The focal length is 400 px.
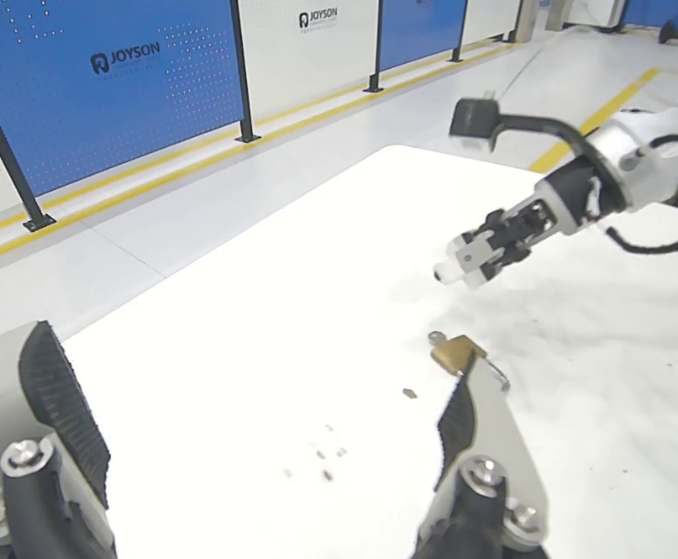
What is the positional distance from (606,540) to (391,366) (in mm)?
213

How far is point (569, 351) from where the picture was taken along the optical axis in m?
0.44

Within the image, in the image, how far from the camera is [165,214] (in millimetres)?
1954

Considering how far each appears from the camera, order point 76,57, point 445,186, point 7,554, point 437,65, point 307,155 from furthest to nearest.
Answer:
point 437,65 > point 307,155 > point 76,57 > point 445,186 > point 7,554

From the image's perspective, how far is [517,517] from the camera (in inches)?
3.27

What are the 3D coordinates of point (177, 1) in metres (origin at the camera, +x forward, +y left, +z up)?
(2.063, 0.805, 1.405)

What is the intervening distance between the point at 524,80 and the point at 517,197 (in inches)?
143.31

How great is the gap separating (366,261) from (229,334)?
21.8 cm

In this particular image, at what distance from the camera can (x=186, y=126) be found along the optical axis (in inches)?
92.39

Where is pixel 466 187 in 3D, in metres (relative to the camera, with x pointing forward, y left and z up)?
(0.747, -0.213, 0.153)

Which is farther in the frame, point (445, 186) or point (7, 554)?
point (445, 186)

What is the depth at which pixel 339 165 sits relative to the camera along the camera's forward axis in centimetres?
243.6

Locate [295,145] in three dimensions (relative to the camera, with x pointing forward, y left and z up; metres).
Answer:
(2.674, 0.283, 0.849)

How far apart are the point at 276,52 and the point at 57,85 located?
4.583 ft

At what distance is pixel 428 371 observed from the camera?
1.348 feet

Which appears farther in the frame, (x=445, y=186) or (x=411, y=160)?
(x=411, y=160)

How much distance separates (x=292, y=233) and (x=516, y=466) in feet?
1.81

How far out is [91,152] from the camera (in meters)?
1.95

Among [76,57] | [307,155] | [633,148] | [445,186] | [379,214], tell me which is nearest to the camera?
[633,148]

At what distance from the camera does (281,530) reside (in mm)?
271

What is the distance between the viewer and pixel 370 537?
0.27 meters

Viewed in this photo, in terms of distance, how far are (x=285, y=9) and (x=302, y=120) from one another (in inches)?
25.97

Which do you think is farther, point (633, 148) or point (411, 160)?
point (411, 160)
